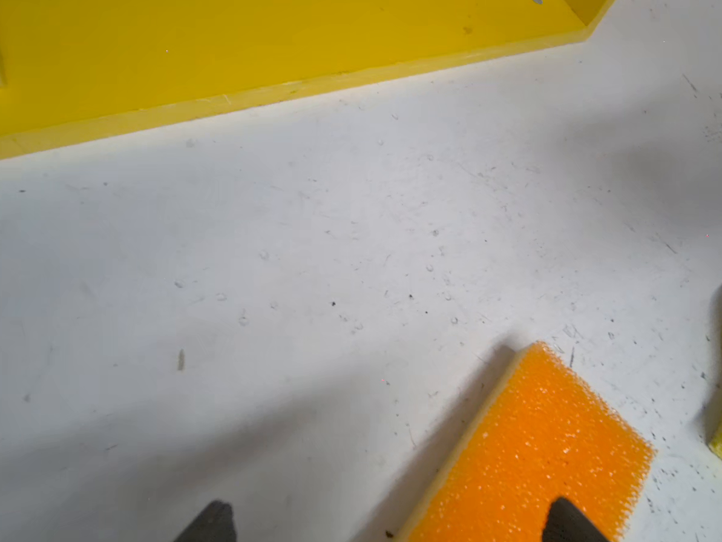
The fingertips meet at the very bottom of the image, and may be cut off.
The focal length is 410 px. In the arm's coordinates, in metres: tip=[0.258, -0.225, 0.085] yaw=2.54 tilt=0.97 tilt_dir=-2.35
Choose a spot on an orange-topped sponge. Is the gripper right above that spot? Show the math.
Orange-topped sponge: pixel (511, 481)
Where the gripper would land: (334, 517)
Gap right in the picture ~ 0.068 m
Gap up in the picture ~ 0.012 m
Picture right, in the arm's axes = (cos(yaw), sin(yaw)) = (cos(2.54), sin(2.54)) = (-0.824, 0.566)
Picture up, in the arm's axes = (-sin(yaw), cos(yaw)) = (-0.566, -0.824)
Move = gap right * picture right + gap up * picture up = 0.068 * (-0.824, 0.566) + 0.012 * (-0.566, -0.824) = (-0.063, 0.029) m
Target = tip + move = (0.258, -0.225) + (-0.063, 0.029) = (0.195, -0.196) m
Length of the move = sqrt((-0.063)**2 + 0.029**2) = 0.069 m
Lined up (within 0.02 m)? 0.069 >= 0.02, so no
